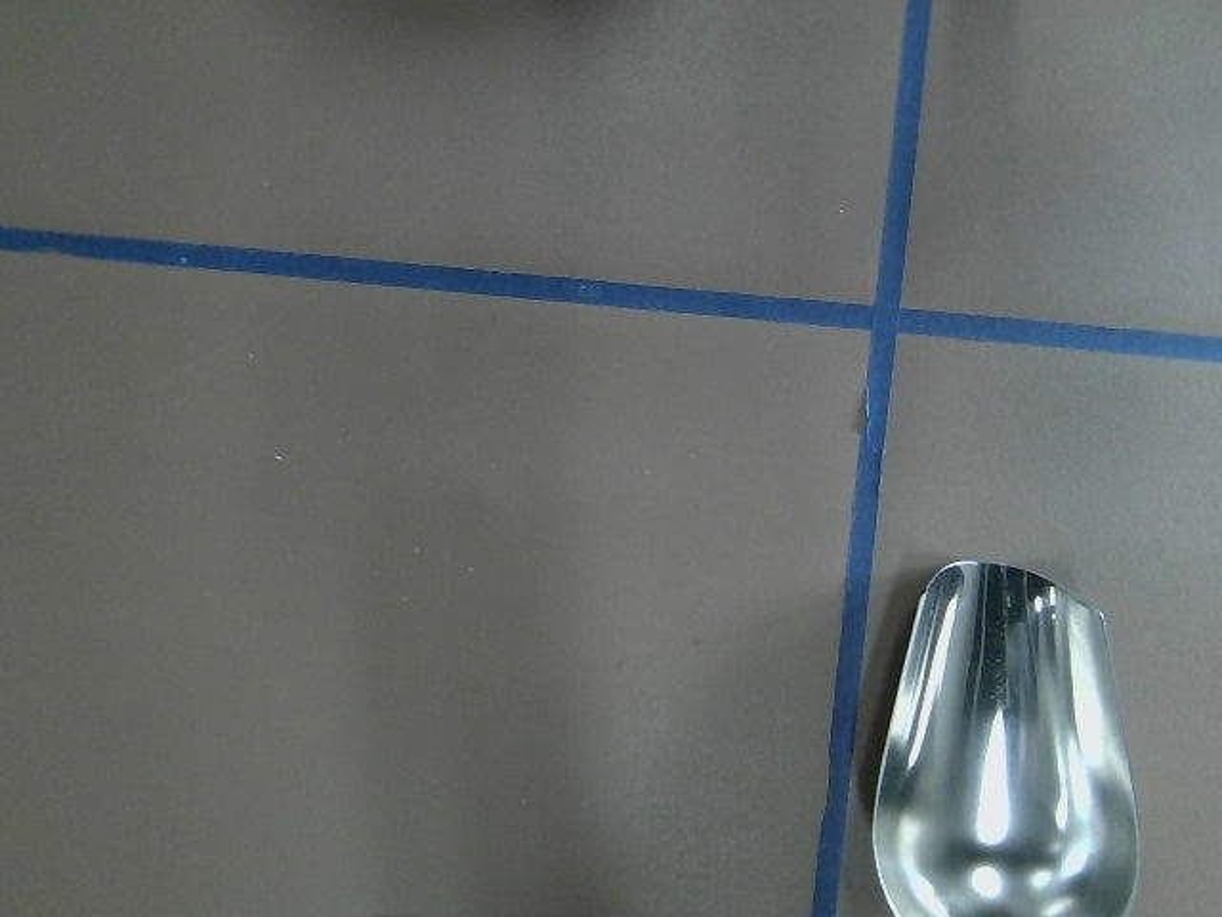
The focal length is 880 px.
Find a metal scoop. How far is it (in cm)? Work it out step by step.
Pixel: (1001, 765)
Opposite edges: (886, 739), (1123, 739)
Span in pixels = 1123 − 886 = 237 px
Physical span ≈ 9.1 cm
Distance from the camera = focal length × physical span / span in pixels = 880 × 9.1 / 237 = 33.8 cm
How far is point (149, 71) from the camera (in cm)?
35.8
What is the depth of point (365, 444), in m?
0.36
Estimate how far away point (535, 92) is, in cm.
35.4
